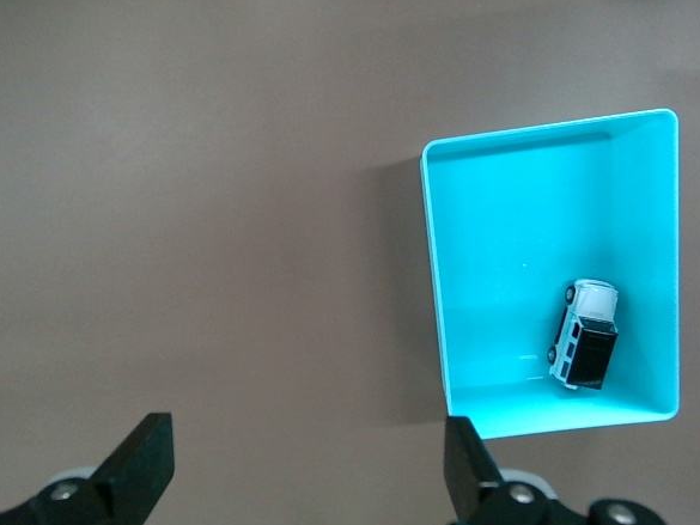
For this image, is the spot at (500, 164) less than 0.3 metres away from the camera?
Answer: Nope.
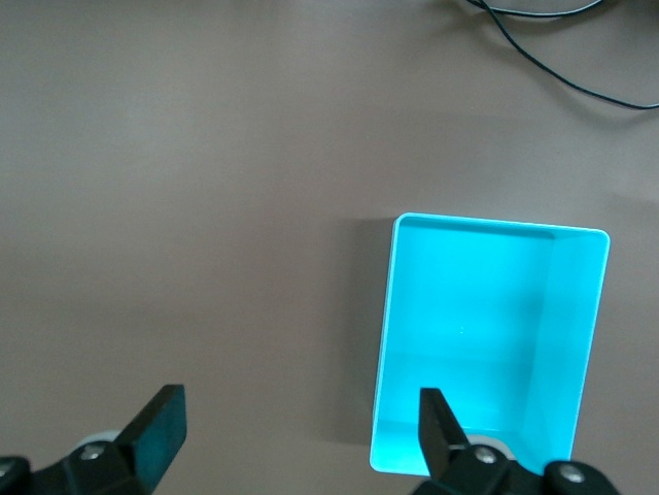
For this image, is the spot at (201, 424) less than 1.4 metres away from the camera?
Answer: Yep.
